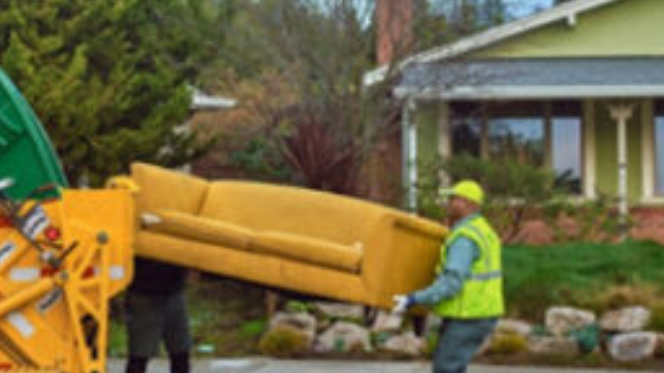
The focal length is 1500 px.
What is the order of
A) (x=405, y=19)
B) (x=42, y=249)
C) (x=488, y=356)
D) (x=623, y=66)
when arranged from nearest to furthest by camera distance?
1. (x=42, y=249)
2. (x=488, y=356)
3. (x=405, y=19)
4. (x=623, y=66)

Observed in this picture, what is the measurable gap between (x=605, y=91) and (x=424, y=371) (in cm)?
834

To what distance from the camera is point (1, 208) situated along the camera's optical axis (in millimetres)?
7997

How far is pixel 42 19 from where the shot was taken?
1573 cm

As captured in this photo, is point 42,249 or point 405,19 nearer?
point 42,249

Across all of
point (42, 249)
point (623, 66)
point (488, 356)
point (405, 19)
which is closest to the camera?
point (42, 249)

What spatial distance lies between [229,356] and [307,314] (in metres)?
0.90

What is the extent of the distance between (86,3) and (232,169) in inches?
115

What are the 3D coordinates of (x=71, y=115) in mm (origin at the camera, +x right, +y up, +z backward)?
(-2624, 719, -15029)

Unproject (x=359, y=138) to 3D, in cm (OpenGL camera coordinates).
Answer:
(31, 54, -1688)

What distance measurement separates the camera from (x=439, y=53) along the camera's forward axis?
1828 centimetres

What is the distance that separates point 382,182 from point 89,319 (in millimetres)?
10352

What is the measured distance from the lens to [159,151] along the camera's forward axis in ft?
53.7

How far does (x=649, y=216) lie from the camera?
69.3 ft

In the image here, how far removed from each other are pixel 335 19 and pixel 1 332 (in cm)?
1072

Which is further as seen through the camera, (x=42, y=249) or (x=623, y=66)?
(x=623, y=66)

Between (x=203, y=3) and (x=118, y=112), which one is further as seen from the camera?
(x=203, y=3)

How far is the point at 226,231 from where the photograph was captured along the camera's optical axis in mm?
8620

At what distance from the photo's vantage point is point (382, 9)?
60.3ft

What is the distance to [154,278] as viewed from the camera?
9.25 meters

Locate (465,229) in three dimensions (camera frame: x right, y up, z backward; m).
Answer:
(0.77, -0.24, -8.61)

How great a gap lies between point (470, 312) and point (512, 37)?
547 inches

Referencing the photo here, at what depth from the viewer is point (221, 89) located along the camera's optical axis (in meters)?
21.0
